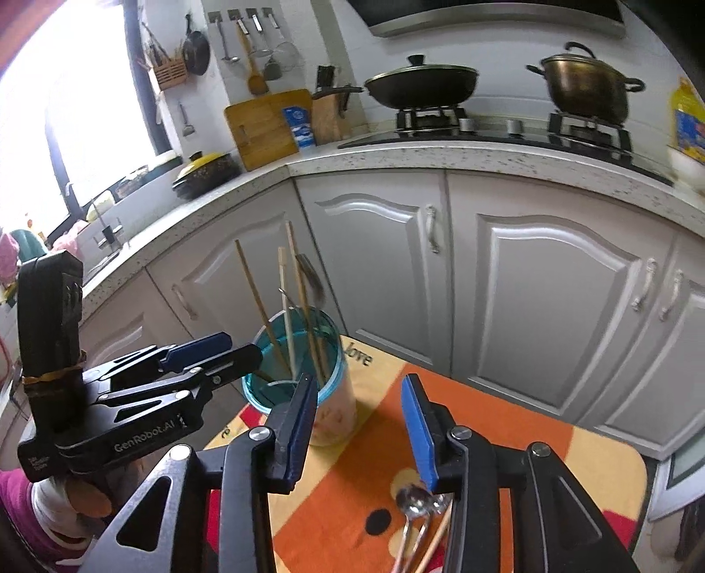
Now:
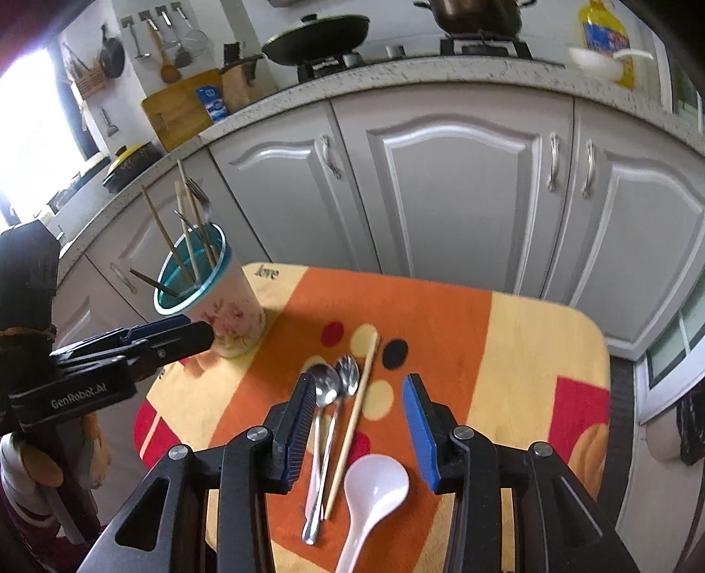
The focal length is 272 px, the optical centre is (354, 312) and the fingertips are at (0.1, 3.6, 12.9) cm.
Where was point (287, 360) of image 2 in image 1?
[377, 467]
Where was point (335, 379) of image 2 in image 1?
[429, 499]
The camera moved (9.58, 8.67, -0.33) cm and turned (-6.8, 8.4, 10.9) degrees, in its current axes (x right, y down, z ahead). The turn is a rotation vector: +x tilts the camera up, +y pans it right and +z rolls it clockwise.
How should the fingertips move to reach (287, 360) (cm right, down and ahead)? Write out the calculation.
Same point in image 1: (377, 467)
Lens distortion: too large to triangulate
Depth ≈ 31.2 cm
Right of the camera ≈ -7.9 cm
Down from the camera ≈ 5.7 cm
From the fingertips = (right, down, depth) - fingertips = (-7.9, 5.7, 31.2) - (0.1, 3.6, 12.9) = (-8.0, 2.1, 18.3) cm
If I closed now, would that point be between the fingertips? no
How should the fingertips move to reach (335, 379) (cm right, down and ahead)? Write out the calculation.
Same point in image 1: (429, 499)
Lens distortion: too large to triangulate
Depth ≈ 26.9 cm
Right of the camera = (x - centre x) * depth / focal length = (335 - 354) * 26.9 / 272 = -1.9 cm
Down from the camera = (y - centre y) * depth / focal length = (379 - 312) * 26.9 / 272 = 6.6 cm
From the fingertips = (right, down, depth) - fingertips = (-1.9, 6.6, 26.9) - (0.1, 3.6, 12.9) = (-2.0, 3.0, 14.0) cm
If I closed now, would that point be between the fingertips? no
